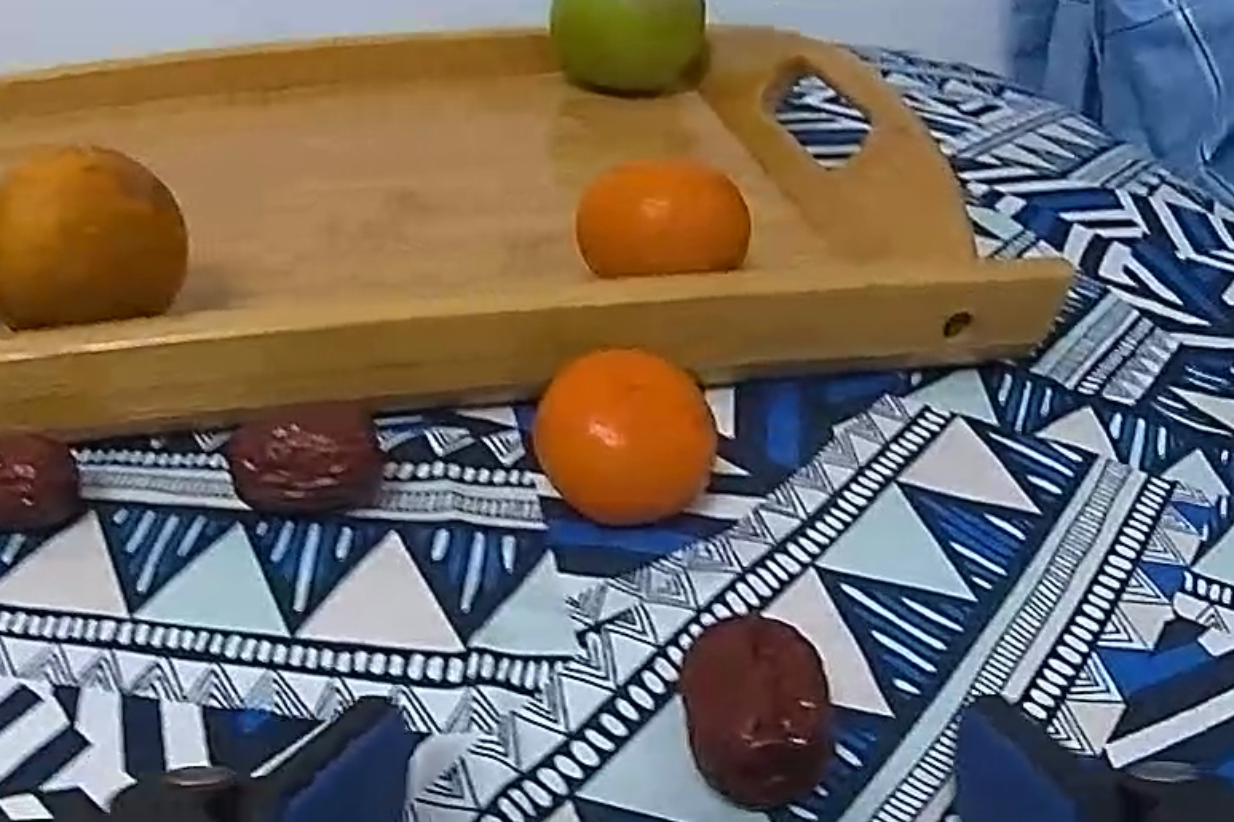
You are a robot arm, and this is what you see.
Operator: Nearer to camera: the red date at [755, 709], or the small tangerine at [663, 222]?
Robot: red date
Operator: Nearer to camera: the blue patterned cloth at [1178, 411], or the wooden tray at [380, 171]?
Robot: blue patterned cloth
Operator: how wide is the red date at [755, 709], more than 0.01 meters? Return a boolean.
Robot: true
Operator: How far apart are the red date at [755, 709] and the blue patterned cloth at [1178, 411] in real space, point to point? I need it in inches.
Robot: 6.7
